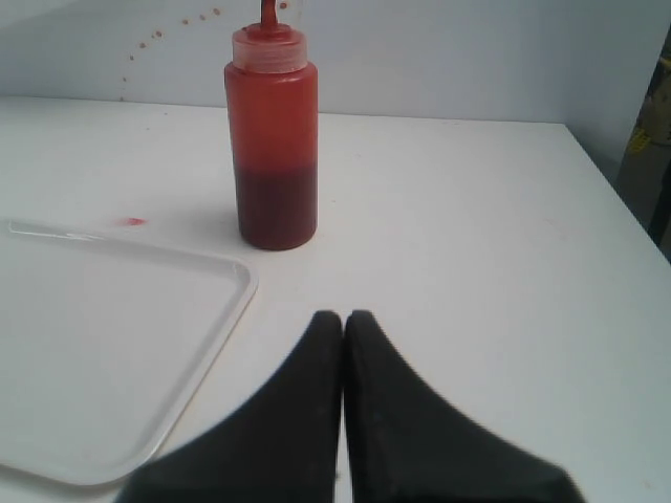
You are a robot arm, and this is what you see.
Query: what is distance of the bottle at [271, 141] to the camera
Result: 15.5 inches.
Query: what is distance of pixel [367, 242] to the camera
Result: 18.3 inches.
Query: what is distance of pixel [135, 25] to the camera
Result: 26.4 inches.
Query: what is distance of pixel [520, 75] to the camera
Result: 26.5 inches.
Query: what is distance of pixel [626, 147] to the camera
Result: 28.3 inches.
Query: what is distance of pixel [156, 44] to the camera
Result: 26.9 inches.
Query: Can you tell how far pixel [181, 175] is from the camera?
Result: 22.1 inches.
